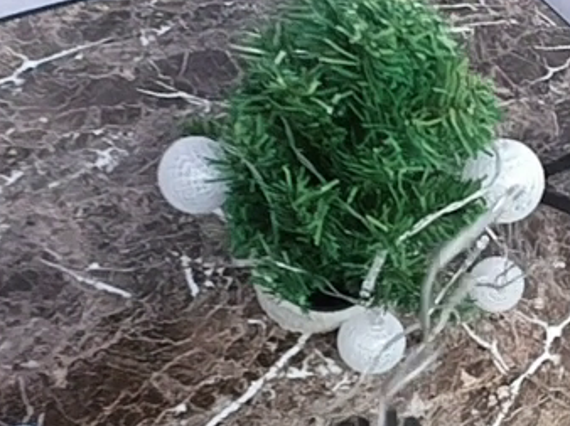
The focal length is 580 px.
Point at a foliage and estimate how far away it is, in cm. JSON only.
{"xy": [358, 117], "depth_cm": 28.6}
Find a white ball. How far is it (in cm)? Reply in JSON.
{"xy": [189, 182], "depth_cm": 34.1}
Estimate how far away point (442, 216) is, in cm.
28.9
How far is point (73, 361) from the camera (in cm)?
38.2
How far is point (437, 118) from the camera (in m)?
0.27
